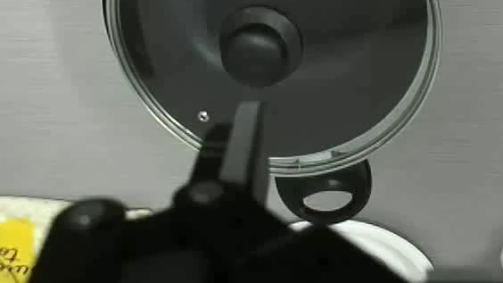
Is the dark knob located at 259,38 wider than what fits between fingers that open to 2.3 centimetres?
[A] No [B] Yes

B

i want the lid located at 271,3 where the dark knob located at 259,38 is. how far left/right, up/down and forward/back in camera terms?
[A] left by 0.4 centimetres / down by 2.6 centimetres / back by 3.9 centimetres [B] left by 0.4 centimetres / up by 2.6 centimetres / back by 3.9 centimetres

A

